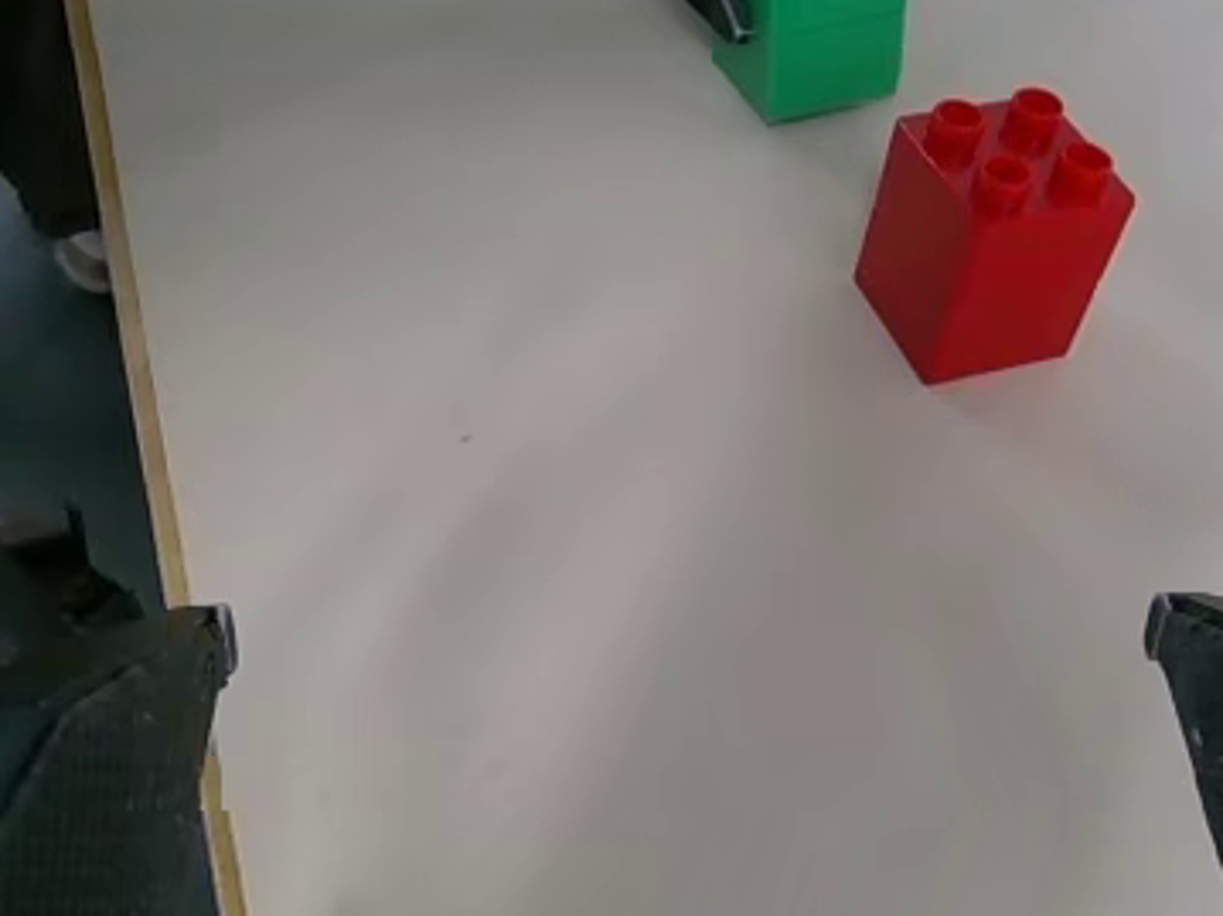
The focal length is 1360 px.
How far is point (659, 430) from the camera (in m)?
0.231
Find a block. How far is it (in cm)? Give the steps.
Pixel: (1003, 212)
Edge pixels: (859, 260), (1132, 202)
Size in pixels = √((1132 − 859)² + (260 − 202)²) = 279 px
True size ≈ 4.9 cm
Distance = focal length × true size / size in pixels = 1360 × 4.9 / 279 = 23.9 cm
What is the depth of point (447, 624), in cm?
20.3
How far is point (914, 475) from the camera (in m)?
0.228
